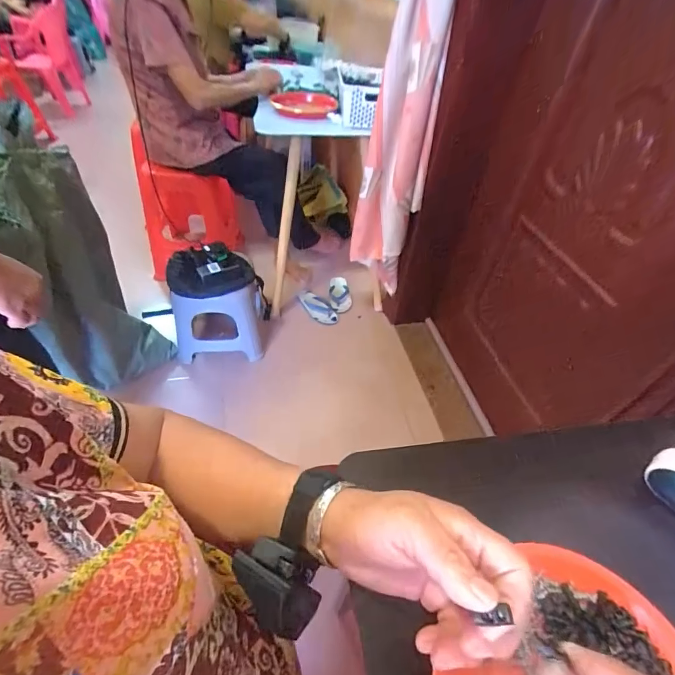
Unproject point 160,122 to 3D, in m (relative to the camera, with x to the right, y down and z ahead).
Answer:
(-0.586, -0.713, 1.257)

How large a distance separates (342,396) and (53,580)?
4.393 feet

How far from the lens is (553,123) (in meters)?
0.916

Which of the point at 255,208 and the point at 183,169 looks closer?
the point at 183,169

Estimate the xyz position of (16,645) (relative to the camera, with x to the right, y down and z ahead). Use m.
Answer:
(-0.126, 0.121, 0.149)

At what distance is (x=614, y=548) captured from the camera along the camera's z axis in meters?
0.414

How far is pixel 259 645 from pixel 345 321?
4.553ft

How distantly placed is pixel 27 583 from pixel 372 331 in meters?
1.476

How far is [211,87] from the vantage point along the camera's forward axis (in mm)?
1255

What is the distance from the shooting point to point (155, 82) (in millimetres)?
1150

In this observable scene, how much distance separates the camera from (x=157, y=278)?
1.693 m

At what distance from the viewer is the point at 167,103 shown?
1185 millimetres

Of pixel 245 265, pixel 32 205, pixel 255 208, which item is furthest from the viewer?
pixel 255 208

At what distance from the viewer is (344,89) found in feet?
3.782

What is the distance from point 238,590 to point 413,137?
1263 millimetres

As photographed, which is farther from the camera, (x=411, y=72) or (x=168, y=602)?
(x=411, y=72)

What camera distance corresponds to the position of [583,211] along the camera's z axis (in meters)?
0.903

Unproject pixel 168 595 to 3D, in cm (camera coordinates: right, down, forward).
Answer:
(-9.1, 13.9, 20.4)

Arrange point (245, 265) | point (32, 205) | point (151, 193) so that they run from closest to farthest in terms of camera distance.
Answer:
point (32, 205)
point (245, 265)
point (151, 193)

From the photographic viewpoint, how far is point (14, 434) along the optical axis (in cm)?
19.7

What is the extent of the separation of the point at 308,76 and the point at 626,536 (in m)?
1.750

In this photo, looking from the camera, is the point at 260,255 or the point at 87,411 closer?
the point at 87,411

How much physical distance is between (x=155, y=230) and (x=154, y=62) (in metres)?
0.628
